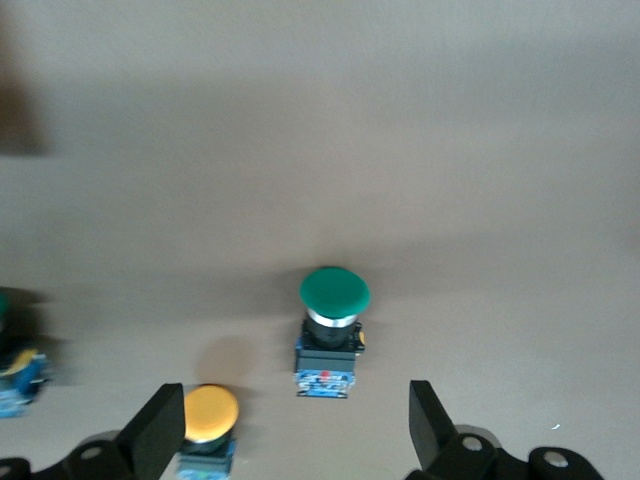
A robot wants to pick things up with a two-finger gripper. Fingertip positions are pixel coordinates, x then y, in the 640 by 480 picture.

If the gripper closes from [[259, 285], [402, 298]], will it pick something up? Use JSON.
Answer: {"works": true}

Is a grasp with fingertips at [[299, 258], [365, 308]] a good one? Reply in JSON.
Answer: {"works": false, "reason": "slips"}

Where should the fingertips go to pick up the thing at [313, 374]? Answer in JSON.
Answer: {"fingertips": [[277, 326], [378, 328]]}

